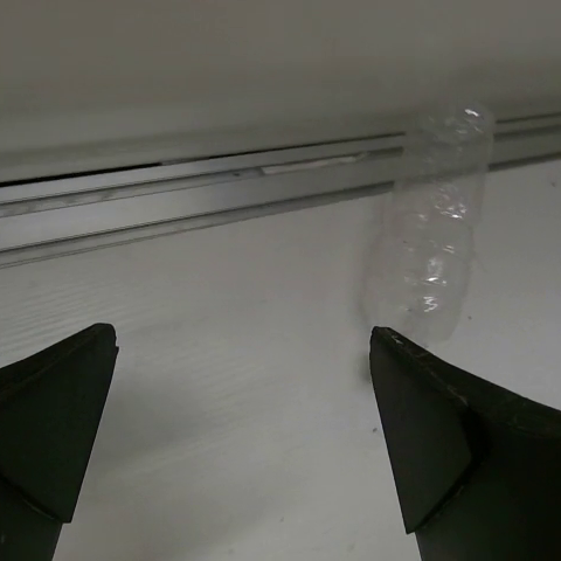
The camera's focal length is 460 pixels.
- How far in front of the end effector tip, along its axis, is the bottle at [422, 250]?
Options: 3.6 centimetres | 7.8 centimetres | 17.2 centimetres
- 17.2 centimetres
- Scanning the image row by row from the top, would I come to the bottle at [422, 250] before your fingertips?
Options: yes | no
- yes
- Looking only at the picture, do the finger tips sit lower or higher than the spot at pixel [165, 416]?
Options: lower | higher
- higher
